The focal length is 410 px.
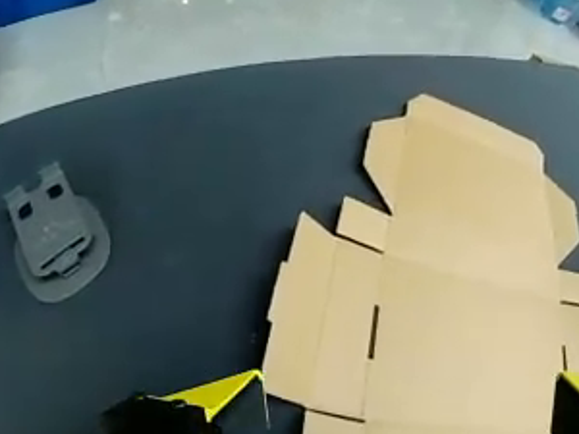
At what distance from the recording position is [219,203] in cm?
32.9

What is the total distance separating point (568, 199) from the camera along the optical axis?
1.333 ft

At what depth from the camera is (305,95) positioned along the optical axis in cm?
41.3

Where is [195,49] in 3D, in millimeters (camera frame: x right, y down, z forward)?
(-428, -689, 1592)

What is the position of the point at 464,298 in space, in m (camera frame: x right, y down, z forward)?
(0.145, 0.069, 0.316)

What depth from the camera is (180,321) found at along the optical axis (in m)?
0.275

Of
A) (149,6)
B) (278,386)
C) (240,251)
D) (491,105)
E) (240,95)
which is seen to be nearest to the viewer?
(278,386)

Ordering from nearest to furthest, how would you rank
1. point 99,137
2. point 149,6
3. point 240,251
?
point 240,251, point 99,137, point 149,6

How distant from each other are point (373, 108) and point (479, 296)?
0.226m

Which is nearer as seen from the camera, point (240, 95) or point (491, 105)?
point (240, 95)

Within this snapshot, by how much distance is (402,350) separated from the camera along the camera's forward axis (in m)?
0.284

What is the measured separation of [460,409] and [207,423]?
253 millimetres

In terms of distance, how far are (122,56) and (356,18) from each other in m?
1.179

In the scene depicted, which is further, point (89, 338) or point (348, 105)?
point (348, 105)

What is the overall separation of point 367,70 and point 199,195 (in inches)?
10.17

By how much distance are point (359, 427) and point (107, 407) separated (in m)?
0.174

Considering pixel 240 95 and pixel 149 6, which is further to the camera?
pixel 149 6

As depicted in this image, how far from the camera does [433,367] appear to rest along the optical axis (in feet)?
0.914

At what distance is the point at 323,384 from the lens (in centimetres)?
26.3

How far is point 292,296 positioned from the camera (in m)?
0.274

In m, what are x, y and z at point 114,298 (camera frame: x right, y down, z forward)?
(-0.130, 0.055, 0.274)

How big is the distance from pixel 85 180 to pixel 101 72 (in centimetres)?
138.4

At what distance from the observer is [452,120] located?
435mm
